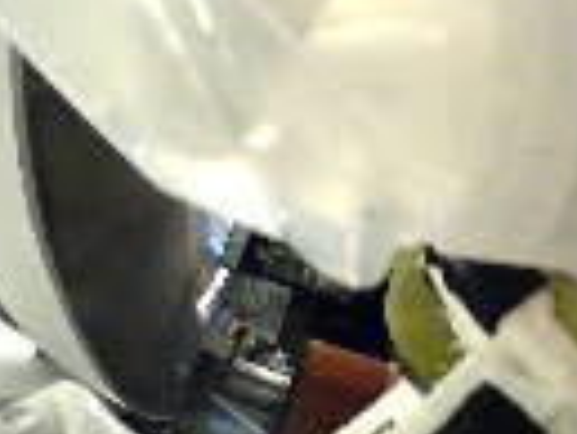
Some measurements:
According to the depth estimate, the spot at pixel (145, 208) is 251 cm from the camera.
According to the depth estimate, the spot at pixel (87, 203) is 189 cm from the camera.
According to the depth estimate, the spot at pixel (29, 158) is 138 cm from the camera.
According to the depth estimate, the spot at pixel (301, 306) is 357 cm from the camera.
